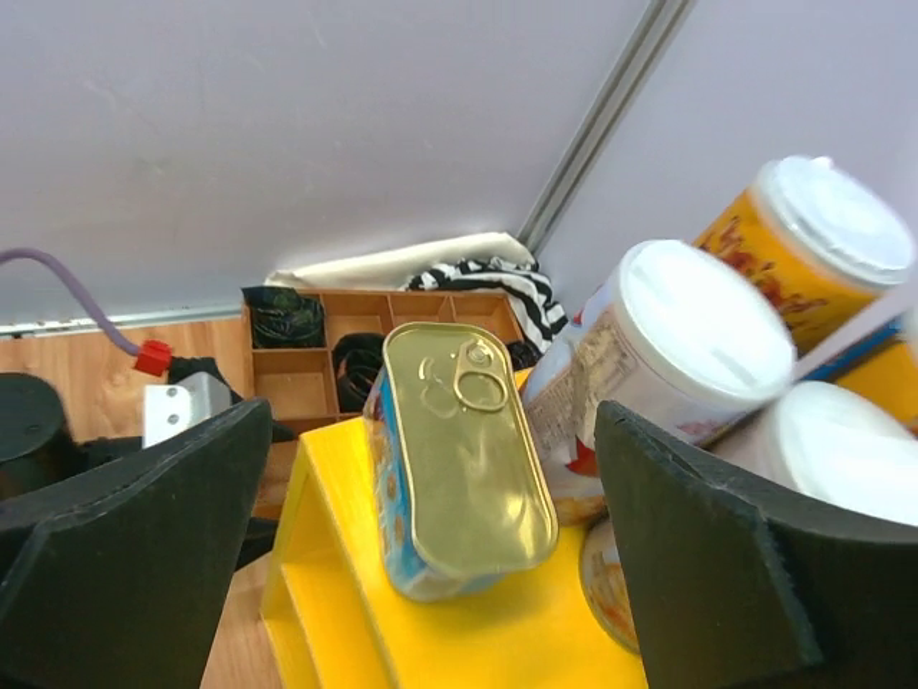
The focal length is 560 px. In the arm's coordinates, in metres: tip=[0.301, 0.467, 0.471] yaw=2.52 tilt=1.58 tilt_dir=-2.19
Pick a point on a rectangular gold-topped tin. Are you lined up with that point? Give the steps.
Rectangular gold-topped tin: pixel (466, 513)
Where the gripper would land if lowered straight down: (353, 545)
Offset right in the image ~ 0.030 m
Offset up in the image ~ -0.002 m
Image right, in the arm's axes = (cos(yaw), sin(yaw)) = (cos(2.52), sin(2.52)) = (-0.813, 0.582)
Image up, in the arm's axes = (-sin(yaw), cos(yaw)) = (-0.582, -0.813)
Move = offset right * image right + offset up * image up = 0.030 * (-0.813, 0.582) + (-0.002) * (-0.582, -0.813) = (-0.023, 0.019) m
New position = tip + move = (0.301, 0.467) + (-0.023, 0.019) = (0.278, 0.486) m
Length of the move = sqrt((-0.023)**2 + 0.019**2) = 0.030 m
Lined up (within 0.02 m)? 0.030 >= 0.02, so no
